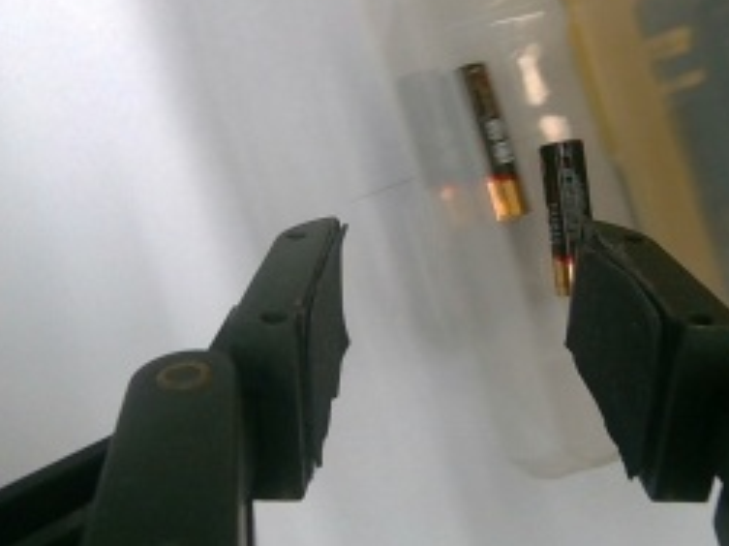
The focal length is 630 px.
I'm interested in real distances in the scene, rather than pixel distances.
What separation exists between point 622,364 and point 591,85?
16.5 centimetres

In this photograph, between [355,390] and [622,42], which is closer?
[622,42]

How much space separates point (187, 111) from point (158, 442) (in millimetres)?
176

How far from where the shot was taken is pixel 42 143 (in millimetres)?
215

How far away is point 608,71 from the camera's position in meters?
0.207

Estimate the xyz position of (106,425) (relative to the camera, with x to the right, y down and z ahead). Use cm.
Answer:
(-8.7, 5.2, 22.1)

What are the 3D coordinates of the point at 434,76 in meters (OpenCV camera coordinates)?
(0.025, -0.071, 0.224)

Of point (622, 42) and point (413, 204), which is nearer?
point (622, 42)

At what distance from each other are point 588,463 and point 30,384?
0.199m

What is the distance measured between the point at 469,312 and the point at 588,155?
73 mm

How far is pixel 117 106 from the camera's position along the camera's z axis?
0.217 meters

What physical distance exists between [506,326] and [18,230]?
0.170 meters

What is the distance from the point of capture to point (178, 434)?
2.53 inches

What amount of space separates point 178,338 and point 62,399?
0.043 m

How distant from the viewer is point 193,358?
7.7cm

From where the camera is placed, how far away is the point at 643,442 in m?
0.079

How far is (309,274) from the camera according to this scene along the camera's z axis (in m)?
0.090

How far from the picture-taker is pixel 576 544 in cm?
23.6

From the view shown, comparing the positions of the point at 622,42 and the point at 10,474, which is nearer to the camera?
the point at 622,42

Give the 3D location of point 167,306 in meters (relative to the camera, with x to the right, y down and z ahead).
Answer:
(-0.067, 0.011, 0.221)

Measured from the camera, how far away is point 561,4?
0.737 ft
